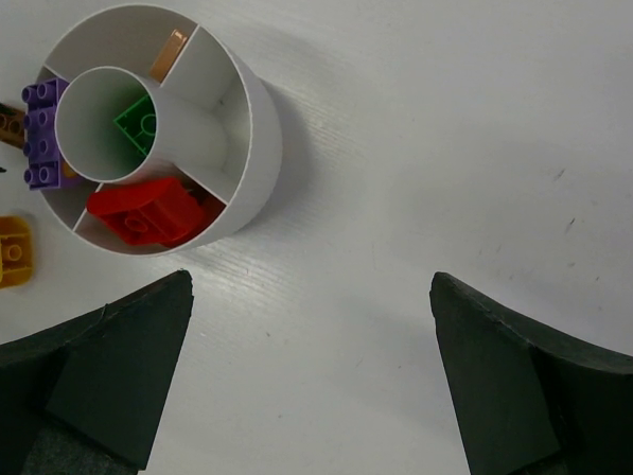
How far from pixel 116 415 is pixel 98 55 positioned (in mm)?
249

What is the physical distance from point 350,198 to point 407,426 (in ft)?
0.60

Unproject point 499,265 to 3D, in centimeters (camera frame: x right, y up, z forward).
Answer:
(13.5, -2.1, 30.3)

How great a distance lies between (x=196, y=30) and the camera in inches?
9.10

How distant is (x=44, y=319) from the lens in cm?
37.7

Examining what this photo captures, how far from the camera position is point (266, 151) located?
257 millimetres

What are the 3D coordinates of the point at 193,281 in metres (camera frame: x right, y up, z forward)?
(-0.102, -0.036, 0.348)

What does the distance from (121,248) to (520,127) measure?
28.1 cm

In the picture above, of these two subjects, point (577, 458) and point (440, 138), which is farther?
point (440, 138)

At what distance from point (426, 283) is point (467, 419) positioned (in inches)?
8.10

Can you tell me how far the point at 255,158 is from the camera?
0.24 m

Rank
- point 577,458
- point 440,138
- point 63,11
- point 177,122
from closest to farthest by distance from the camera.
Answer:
1. point 577,458
2. point 177,122
3. point 440,138
4. point 63,11

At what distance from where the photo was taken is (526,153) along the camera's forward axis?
0.963 feet

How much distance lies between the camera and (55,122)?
226mm

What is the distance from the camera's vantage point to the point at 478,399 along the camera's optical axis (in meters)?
0.10

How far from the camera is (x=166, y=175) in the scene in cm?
24.0

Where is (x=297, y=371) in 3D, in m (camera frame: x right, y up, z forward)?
(-0.015, -0.108, 0.337)

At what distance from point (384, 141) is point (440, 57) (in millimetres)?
72

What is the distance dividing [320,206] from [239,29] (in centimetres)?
15.4

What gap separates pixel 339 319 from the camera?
1.075ft

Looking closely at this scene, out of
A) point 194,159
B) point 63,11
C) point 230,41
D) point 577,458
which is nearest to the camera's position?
point 577,458

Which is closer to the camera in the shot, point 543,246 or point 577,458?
point 577,458

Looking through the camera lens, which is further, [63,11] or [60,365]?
[63,11]
